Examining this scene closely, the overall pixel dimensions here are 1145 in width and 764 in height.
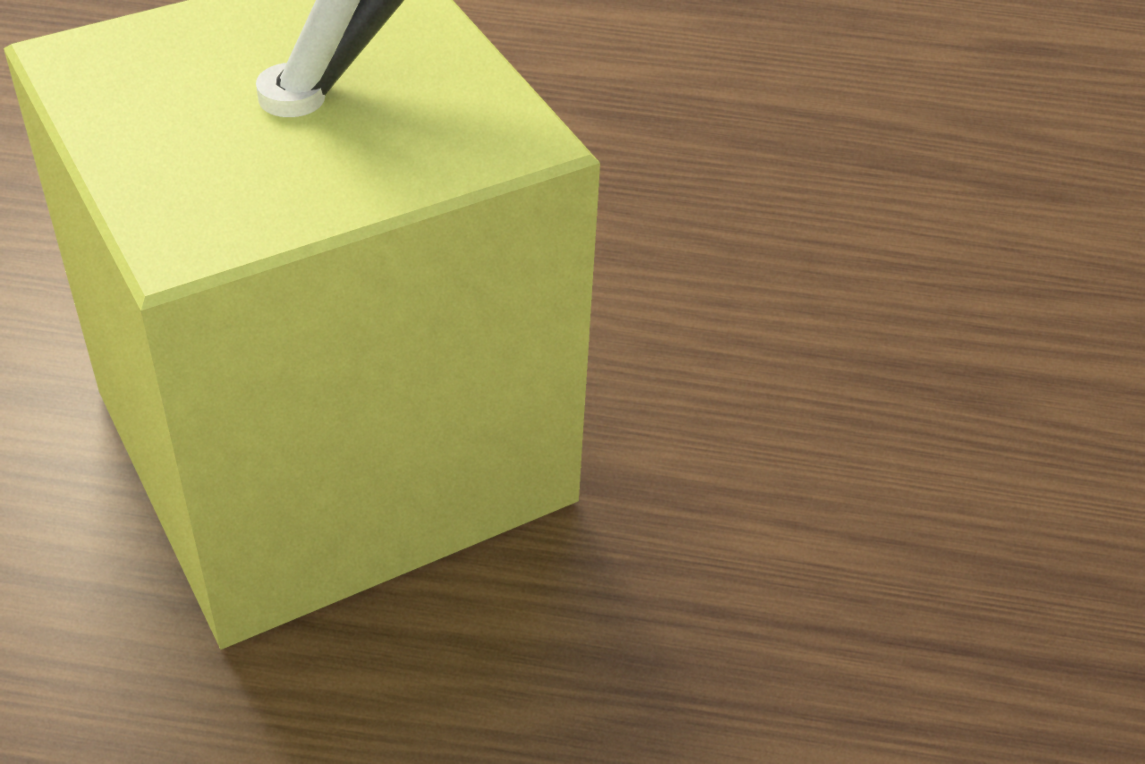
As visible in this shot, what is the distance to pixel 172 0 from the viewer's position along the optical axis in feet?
2.213

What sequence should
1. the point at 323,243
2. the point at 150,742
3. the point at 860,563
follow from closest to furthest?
the point at 323,243 → the point at 150,742 → the point at 860,563

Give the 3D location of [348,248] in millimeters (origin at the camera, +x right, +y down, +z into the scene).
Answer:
(-54, -32, 356)

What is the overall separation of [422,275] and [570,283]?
0.048m

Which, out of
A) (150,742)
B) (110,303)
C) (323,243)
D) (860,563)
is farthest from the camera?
(860,563)

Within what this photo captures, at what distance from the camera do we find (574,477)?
46.9 centimetres

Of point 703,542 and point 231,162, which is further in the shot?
point 703,542

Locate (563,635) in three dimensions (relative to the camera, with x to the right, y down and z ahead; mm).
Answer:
(-3, 76, 445)

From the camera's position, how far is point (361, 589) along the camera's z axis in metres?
0.451

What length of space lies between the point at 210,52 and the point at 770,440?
22.1 centimetres

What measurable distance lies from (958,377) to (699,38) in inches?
8.78

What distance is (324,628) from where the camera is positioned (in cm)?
44.4

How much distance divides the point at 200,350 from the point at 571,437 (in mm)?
135

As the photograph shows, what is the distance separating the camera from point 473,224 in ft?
1.221

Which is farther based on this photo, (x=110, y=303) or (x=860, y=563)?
(x=860, y=563)

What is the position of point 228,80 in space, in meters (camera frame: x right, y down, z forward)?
(-0.091, -0.080, 0.396)

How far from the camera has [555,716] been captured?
0.426 m

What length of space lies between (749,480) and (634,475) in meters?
0.038

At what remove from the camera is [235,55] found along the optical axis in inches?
15.92

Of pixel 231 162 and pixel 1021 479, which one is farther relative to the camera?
pixel 1021 479

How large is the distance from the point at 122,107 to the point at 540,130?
108 mm

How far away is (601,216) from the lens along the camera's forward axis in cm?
58.1

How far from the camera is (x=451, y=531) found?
45.4 cm
